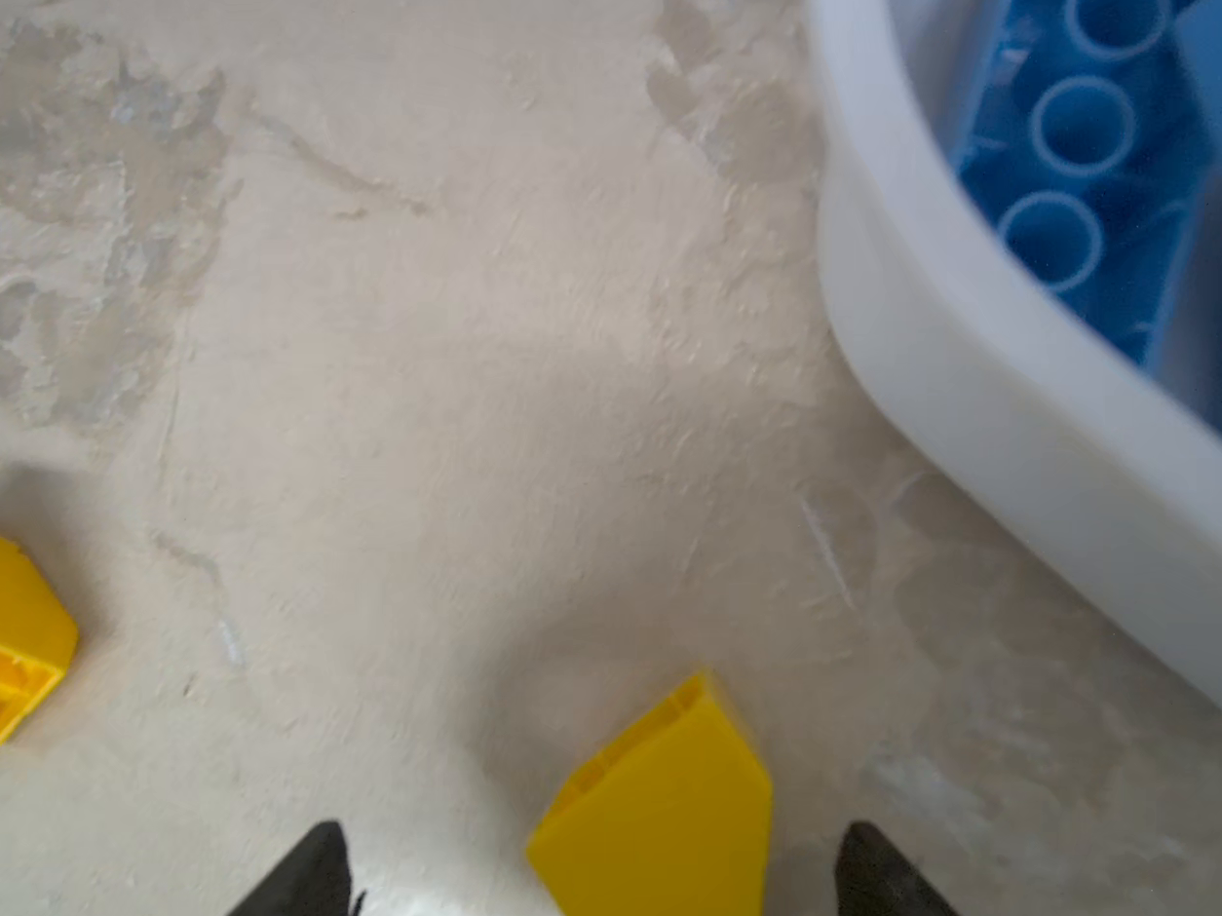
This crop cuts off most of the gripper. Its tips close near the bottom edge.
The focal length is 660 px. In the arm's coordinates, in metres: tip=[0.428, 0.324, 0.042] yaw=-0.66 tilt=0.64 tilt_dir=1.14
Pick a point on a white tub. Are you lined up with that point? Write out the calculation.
White tub: at (965, 331)
Where the gripper would land if lowered straight down: (586, 881)
Error right in the image ≈ 0.038 m
Error up in the image ≈ 0.055 m
Image right, in the arm's axes = (cos(yaw), sin(yaw)) = (cos(-0.66), sin(-0.66)) = (0.790, -0.613)
Image up, in the arm's axes = (-sin(yaw), cos(yaw)) = (0.613, 0.790)
Move = error right × image right + error up × image up = 0.038 × (0.790, -0.613) + 0.055 × (0.613, 0.790) = (0.064, 0.020) m
Goal = tip + move = (0.428, 0.324) + (0.064, 0.020) = (0.492, 0.344) m
Length of the move = √(0.064² + 0.020²) = 0.067 m
Lined up (within 0.02 m)? 0.067 ≥ 0.02, so no
